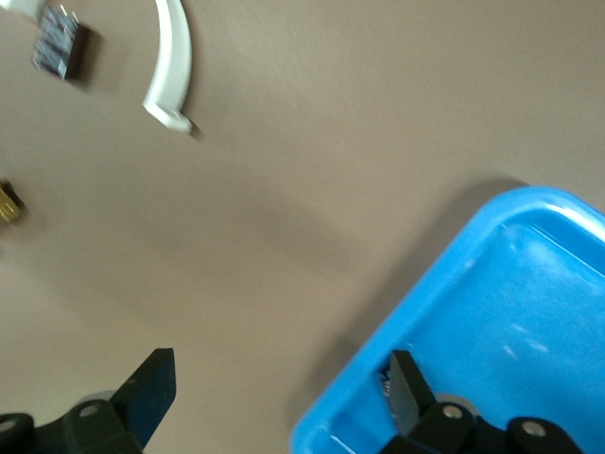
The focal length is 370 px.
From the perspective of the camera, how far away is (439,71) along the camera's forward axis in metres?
0.234

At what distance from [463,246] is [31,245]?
0.378m

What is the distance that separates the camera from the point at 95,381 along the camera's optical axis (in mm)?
351

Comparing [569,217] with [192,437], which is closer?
[569,217]

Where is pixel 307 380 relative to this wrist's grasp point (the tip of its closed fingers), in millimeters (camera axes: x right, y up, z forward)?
(12, -57, 127)

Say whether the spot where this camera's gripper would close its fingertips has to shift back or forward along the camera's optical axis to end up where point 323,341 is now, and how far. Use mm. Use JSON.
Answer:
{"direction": "forward", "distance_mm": 118}

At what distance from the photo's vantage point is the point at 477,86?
0.230 meters

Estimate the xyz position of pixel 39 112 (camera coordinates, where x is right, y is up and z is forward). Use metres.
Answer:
(-0.235, 0.105, 0.321)

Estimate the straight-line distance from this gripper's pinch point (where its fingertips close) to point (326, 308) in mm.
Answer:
117

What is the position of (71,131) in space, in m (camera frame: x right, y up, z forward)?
(-0.203, 0.086, 0.315)

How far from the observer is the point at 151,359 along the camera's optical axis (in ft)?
0.452

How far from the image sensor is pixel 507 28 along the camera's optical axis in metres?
0.221

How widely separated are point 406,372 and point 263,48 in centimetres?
23.3

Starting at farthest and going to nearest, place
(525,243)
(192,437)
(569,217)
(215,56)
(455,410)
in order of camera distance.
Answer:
(192,437), (215,56), (525,243), (569,217), (455,410)

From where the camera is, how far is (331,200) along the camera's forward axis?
26.5 cm

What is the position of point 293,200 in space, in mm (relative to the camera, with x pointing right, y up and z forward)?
(-9, 23, 272)

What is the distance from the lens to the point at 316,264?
0.275 meters

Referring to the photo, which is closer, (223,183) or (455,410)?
(455,410)

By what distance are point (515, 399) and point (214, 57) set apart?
325 millimetres

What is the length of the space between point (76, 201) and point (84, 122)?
0.230ft

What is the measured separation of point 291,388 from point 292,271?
9.7 centimetres

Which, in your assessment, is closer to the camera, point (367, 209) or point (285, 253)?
point (367, 209)

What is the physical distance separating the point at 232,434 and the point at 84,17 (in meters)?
0.371

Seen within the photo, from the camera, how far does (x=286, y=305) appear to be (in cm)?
28.6

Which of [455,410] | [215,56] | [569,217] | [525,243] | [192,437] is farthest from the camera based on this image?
[192,437]

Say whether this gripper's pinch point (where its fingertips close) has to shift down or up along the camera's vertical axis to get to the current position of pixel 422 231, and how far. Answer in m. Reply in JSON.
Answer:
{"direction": "up", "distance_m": 0.062}

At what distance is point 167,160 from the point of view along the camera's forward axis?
29.4 centimetres
